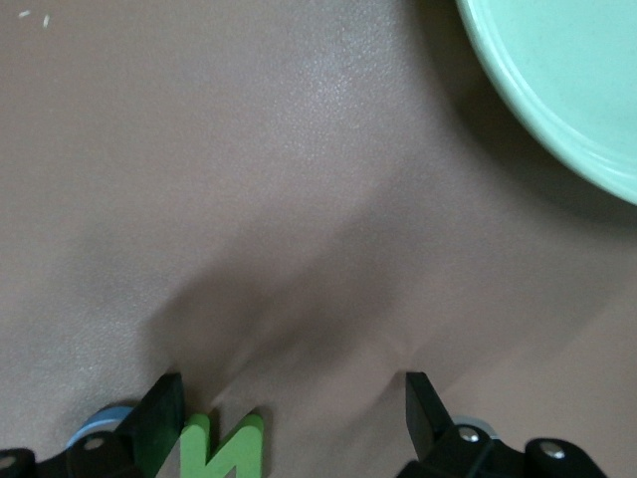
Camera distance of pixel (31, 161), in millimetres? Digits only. 131
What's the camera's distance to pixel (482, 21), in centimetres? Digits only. 10.8
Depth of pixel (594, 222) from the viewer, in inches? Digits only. 5.8
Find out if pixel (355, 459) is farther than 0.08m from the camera Yes
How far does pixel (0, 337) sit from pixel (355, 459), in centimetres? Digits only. 14.1
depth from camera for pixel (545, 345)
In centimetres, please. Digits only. 15.3
